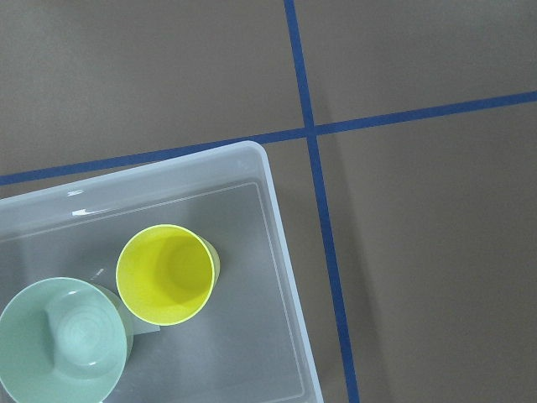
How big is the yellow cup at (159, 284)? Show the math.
Physical span ~ 8.9 cm
Edge pixels: (142, 319), (187, 229)
Span in pixels = sqrt((187 - 142)**2 + (319 - 229)**2) = 101 px
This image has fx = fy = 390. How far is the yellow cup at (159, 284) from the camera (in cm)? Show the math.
Depth = focal length * physical span / span in pixels = 390 * 8.9 / 101 = 34.4 cm
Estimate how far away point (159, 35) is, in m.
0.411
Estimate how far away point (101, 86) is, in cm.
40.8
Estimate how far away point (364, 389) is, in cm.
37.6
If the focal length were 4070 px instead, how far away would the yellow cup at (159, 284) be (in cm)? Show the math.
Depth = focal length * physical span / span in pixels = 4070 * 8.9 / 101 = 358.6 cm
